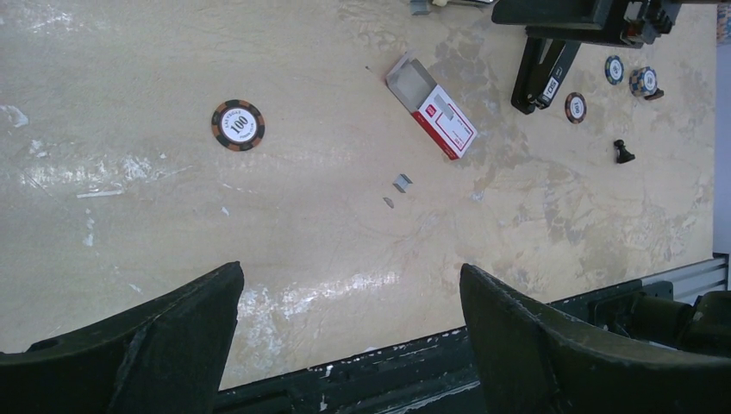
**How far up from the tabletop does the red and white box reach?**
~1.5 centimetres

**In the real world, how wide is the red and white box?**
~4.0 centimetres

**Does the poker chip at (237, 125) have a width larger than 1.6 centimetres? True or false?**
true

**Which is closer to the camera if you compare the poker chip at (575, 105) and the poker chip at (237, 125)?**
the poker chip at (237, 125)

